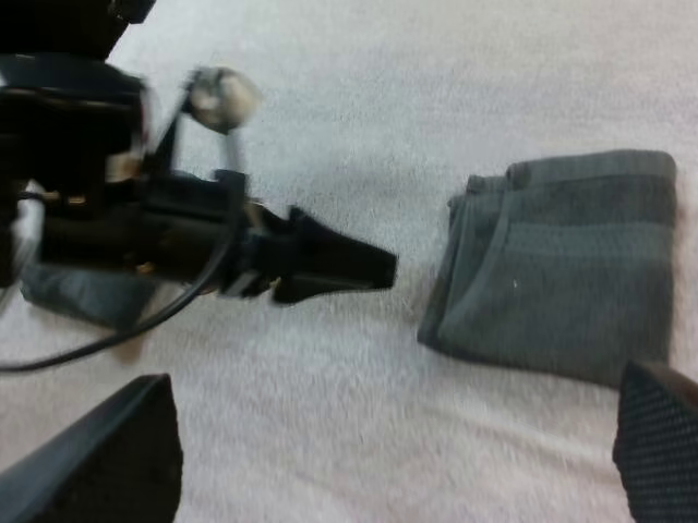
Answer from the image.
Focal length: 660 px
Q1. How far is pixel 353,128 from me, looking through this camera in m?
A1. 0.606 m

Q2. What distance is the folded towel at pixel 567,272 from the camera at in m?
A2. 0.468 m

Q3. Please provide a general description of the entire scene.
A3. The photo shows a pale surface on which a folded dark grey cloth lies towards the right, with another dark item partly hidden at the left. A black robotic gripper with a cable extends into view from the left. Two dark gripper fingers are also visible at the lower corners of the picture.

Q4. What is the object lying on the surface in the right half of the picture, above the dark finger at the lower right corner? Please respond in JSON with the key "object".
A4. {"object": "folded dark grey cloth"}

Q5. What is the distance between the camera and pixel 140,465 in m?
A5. 0.091 m

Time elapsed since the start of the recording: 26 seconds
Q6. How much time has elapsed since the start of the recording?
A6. The time elapsed since the start of the recording is 26 seconds.

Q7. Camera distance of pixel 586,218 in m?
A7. 0.478 m

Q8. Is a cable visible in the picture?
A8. Yes, a cable is visible.

